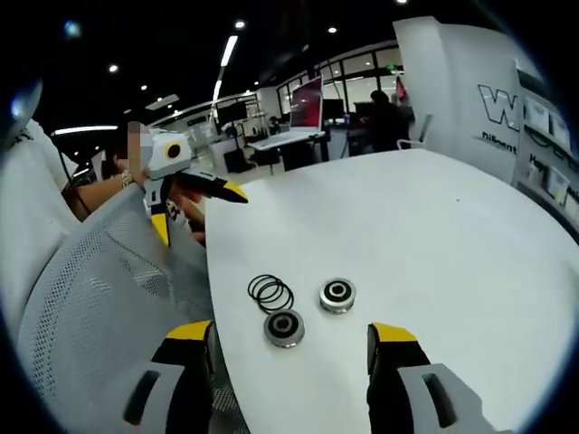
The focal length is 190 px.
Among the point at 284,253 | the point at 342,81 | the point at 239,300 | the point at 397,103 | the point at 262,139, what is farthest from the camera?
the point at 342,81

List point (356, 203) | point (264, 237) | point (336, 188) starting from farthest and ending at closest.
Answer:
point (336, 188) > point (356, 203) > point (264, 237)

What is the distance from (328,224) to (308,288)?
0.142 m

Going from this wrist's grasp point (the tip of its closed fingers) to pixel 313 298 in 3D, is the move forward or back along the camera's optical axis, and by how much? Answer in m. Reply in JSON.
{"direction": "forward", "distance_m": 0.092}

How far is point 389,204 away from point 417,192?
114 millimetres

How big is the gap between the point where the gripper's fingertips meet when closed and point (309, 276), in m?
0.124

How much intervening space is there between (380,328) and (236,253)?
26.5 centimetres

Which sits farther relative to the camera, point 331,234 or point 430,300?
point 331,234

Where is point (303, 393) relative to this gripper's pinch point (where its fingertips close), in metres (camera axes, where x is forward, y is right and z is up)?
(0.002, 0.007, -0.089)

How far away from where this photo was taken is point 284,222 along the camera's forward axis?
1.194 ft

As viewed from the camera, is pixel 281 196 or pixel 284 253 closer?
pixel 284 253

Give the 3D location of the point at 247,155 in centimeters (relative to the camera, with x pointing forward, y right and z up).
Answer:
(315.6, -79.0, 129.7)

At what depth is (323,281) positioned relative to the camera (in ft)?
0.777

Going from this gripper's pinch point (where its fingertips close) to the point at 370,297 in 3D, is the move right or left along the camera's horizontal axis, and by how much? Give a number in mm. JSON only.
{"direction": "right", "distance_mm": 89}

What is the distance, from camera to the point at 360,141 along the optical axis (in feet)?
5.672

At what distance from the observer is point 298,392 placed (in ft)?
0.421

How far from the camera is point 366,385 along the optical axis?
0.399 feet

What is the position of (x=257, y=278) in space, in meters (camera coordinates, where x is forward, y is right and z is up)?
(0.257, -0.048, -0.069)

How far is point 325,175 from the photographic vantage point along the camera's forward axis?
0.541 m

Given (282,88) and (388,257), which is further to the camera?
(282,88)

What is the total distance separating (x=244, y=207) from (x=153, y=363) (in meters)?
0.420

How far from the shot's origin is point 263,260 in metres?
0.286

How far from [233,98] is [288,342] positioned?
497.7 centimetres

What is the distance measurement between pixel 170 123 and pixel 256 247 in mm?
4992

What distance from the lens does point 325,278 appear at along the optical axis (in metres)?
0.239

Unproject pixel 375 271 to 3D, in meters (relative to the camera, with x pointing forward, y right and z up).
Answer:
(0.232, 0.111, -0.056)

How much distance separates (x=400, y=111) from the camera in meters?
1.512
